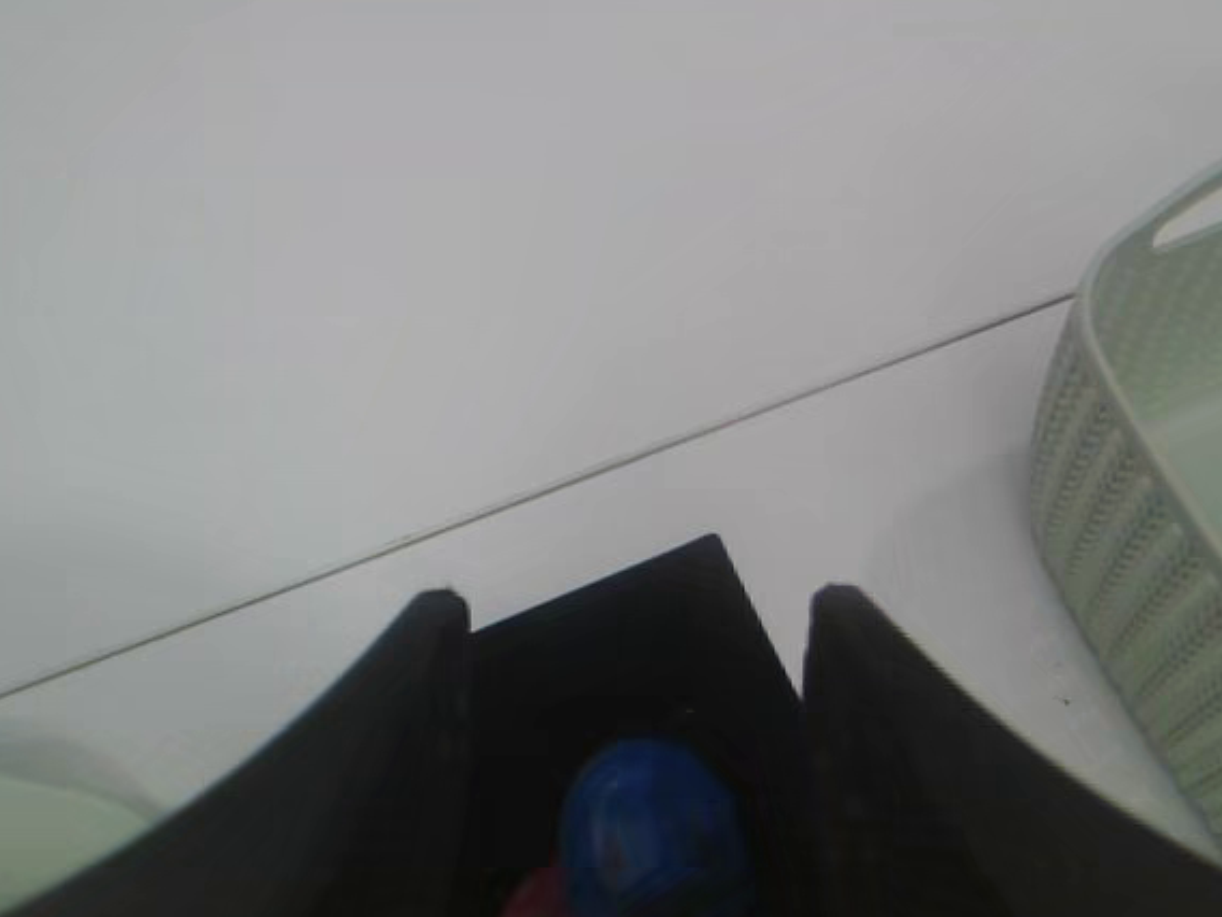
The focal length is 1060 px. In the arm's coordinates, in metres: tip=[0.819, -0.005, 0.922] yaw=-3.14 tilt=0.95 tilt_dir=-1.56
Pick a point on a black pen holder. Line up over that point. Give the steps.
Black pen holder: pixel (640, 646)
Spot straight below the gripper: (633, 850)
Error right in the image ≈ 0.000 m
Error up in the image ≈ 0.030 m
Image right, in the arm's axes = (cos(yaw), sin(yaw)) = (cos(-3.14), sin(-3.14)) = (-1.000, -0.002)
Image up, in the arm's axes = (-sin(yaw), cos(yaw)) = (0.002, -1.000)
Move = error right × image right + error up × image up = 0.000 × (-1.000, -0.002) + 0.030 × (0.002, -1.000) = (0.000, -0.030) m
Target = tip + move = (0.819, -0.005) + (0.000, -0.030) = (0.819, -0.035) m
Length of the move = √(0.000² + (-0.030)²) = 0.030 m
Lined up to begin with (within 0.02 m)? 0.030 ≥ 0.02, so no
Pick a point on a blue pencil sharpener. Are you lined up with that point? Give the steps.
Blue pencil sharpener: pixel (655, 840)
Spot straight below the gripper: (633, 850)
Error right in the image ≈ 0.004 m
Error up in the image ≈ 0.002 m
Image right, in the arm's axes = (cos(yaw), sin(yaw)) = (cos(-3.14), sin(-3.14)) = (-1.000, -0.002)
Image up, in the arm's axes = (-sin(yaw), cos(yaw)) = (0.002, -1.000)
Move = error right × image right + error up × image up = 0.004 × (-1.000, -0.002) + 0.002 × (0.002, -1.000) = (-0.004, -0.002) m
Target = tip + move = (0.819, -0.005) + (-0.004, -0.002) = (0.815, -0.007) m
Length of the move = √((-0.004)² + (-0.002)²) = 0.004 m
Lined up (within 0.02 m)? 0.004 < 0.02, so yes
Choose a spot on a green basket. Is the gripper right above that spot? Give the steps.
Green basket: pixel (1177, 552)
Spot straight below the gripper: (633, 850)
Error right in the image ≈ 0.108 m
Error up in the image ≈ 0.052 m
Image right, in the arm's axes = (cos(yaw), sin(yaw)) = (cos(-3.14), sin(-3.14)) = (-1.000, -0.002)
Image up, in the arm's axes = (-sin(yaw), cos(yaw)) = (0.002, -1.000)
Move = error right × image right + error up × image up = 0.108 × (-1.000, -0.002) + 0.052 × (0.002, -1.000) = (-0.108, -0.052) m
Target = tip + move = (0.819, -0.005) + (-0.108, -0.052) = (0.711, -0.057) m
Length of the move = √((-0.108)² + (-0.052)²) = 0.120 m
Lined up (within 0.02 m)? 0.120 ≥ 0.02, so no
